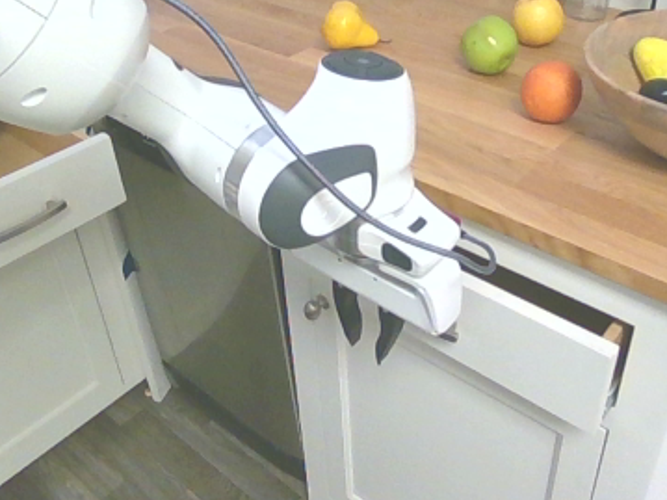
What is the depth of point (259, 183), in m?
0.527
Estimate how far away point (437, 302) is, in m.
0.632
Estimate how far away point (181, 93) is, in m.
0.558
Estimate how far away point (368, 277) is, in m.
0.696
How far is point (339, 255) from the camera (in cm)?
71.3
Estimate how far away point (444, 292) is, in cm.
63.6
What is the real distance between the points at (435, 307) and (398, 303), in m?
0.054
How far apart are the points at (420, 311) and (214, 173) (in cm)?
23.4
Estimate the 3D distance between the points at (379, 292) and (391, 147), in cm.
17.5
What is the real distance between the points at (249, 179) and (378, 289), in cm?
21.6
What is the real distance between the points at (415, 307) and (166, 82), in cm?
30.3
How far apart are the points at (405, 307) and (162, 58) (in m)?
0.318
